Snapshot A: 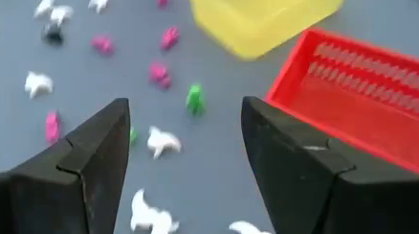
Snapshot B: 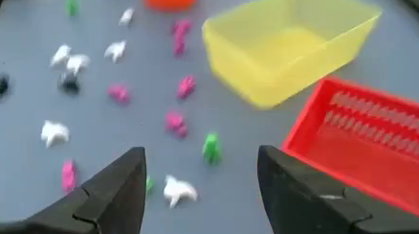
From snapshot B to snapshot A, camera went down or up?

down

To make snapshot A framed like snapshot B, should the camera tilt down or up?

up

